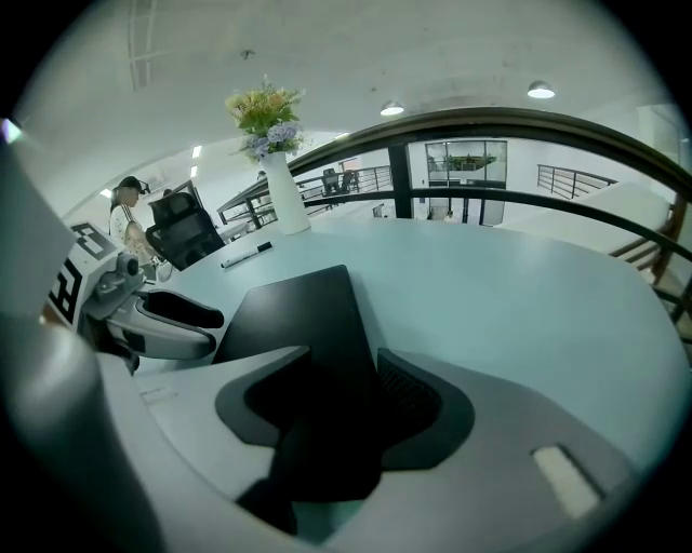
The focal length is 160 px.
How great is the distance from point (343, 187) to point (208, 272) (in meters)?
5.017

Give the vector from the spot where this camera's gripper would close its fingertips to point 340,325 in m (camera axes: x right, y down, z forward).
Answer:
(0.002, -0.009, 0.017)

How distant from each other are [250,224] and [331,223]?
1312 millimetres

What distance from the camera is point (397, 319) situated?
0.485 feet

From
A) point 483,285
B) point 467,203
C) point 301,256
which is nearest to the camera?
point 483,285

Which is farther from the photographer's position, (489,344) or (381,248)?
(381,248)

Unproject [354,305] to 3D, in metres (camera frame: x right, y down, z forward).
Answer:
(0.006, 0.030, 0.136)

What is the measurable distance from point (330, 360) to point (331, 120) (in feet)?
15.905

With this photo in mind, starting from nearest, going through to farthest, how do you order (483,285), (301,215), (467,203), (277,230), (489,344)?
(489,344) → (483,285) → (301,215) → (277,230) → (467,203)

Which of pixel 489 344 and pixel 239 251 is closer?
pixel 489 344

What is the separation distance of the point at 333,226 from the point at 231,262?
0.967 feet

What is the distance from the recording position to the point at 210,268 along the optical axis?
1.364 ft

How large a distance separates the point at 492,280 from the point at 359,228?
300 mm

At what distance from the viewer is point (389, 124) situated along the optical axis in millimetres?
401

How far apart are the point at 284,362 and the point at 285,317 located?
66 millimetres

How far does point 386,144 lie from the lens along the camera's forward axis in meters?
0.453

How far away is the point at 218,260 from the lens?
45.7 cm

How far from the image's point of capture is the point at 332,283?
0.157 m

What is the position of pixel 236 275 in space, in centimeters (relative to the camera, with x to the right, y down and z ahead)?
(-24.0, 1.4, 31.8)

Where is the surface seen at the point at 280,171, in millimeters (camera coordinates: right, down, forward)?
(-186, -277, 403)

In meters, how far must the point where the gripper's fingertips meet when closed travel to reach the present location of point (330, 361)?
0.012

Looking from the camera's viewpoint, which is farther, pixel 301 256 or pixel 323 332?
pixel 301 256

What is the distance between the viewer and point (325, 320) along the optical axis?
12.9 centimetres

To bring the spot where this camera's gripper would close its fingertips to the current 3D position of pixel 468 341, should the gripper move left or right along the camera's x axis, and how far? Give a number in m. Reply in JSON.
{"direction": "right", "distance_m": 0.106}

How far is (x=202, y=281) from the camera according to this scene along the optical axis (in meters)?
0.343

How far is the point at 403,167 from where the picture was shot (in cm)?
47.7
